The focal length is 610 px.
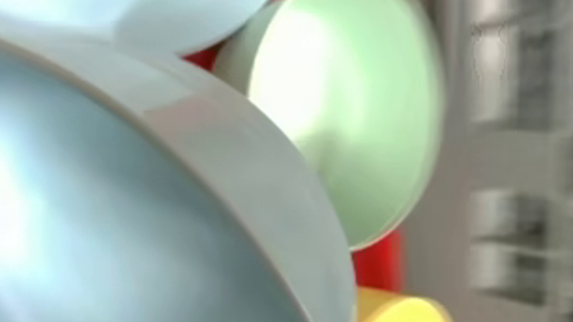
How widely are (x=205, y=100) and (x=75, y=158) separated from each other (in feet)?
0.18

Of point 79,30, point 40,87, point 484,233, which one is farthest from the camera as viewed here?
point 484,233

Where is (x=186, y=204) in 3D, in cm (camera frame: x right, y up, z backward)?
(-2.2, -1.0, -13.8)

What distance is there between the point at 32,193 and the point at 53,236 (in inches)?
0.45

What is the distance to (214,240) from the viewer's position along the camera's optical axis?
13.7 centimetres

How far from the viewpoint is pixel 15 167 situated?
0.14m

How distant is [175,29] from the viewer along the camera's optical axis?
24.0 cm

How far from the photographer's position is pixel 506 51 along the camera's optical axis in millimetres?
301

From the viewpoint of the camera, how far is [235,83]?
0.24m

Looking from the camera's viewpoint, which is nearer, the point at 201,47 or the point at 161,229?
the point at 161,229

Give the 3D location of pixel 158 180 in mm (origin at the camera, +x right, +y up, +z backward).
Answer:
(-28, -4, -139)

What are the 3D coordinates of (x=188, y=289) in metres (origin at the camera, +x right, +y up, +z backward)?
(-0.023, -0.030, -0.145)

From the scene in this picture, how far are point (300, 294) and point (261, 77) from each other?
203 millimetres

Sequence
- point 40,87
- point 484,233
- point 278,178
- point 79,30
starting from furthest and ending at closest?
1. point 484,233
2. point 79,30
3. point 40,87
4. point 278,178

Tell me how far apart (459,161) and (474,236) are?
1.72 inches

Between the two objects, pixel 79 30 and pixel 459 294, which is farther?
pixel 459 294

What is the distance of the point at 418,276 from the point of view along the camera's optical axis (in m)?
0.37

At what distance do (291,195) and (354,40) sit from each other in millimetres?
215

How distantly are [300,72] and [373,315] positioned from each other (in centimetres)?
12.3

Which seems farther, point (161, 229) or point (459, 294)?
point (459, 294)

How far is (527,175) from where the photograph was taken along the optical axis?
303 millimetres

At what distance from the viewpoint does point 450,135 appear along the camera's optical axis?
0.33 metres

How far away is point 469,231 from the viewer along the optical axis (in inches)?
13.20
